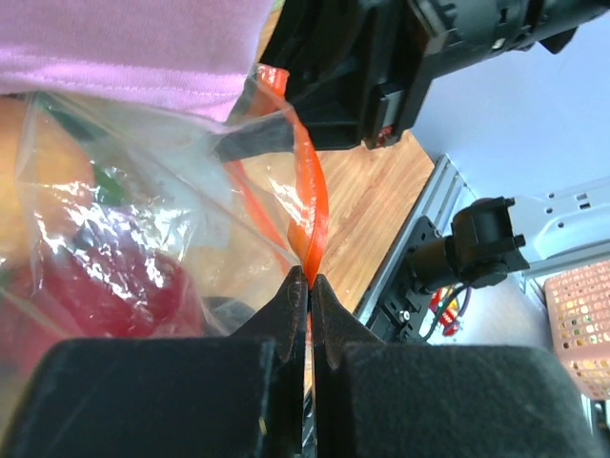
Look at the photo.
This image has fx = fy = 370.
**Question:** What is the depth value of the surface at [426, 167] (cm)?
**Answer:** About 66.0 cm

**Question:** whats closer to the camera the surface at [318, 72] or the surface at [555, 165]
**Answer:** The surface at [318, 72]

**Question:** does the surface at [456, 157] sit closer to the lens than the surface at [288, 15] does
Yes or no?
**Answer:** No

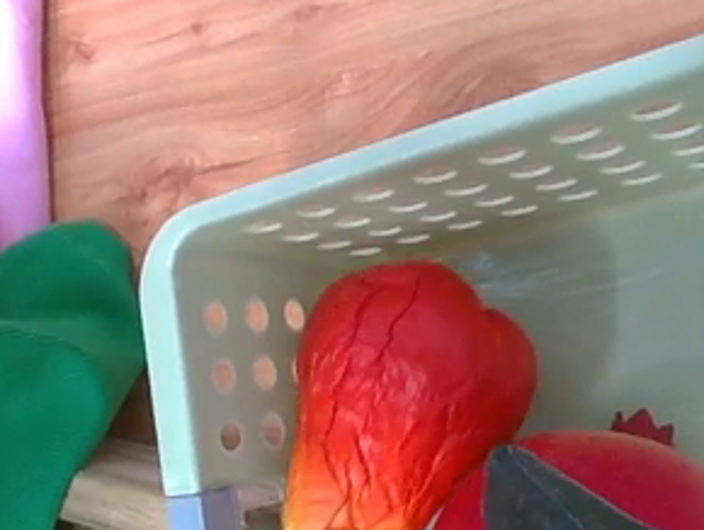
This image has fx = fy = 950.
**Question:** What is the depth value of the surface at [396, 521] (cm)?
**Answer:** About 21.9 cm

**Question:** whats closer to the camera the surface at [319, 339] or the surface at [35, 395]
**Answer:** The surface at [319, 339]

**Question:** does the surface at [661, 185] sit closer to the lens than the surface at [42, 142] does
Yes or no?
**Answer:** Yes

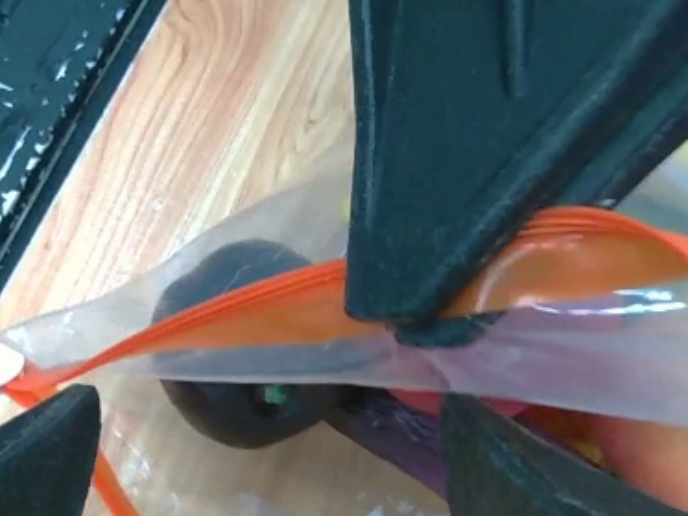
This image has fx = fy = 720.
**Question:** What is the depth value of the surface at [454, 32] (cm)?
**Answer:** About 10.2 cm

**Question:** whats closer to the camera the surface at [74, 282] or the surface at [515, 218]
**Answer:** The surface at [515, 218]

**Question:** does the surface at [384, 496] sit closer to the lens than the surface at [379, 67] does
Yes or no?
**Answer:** No

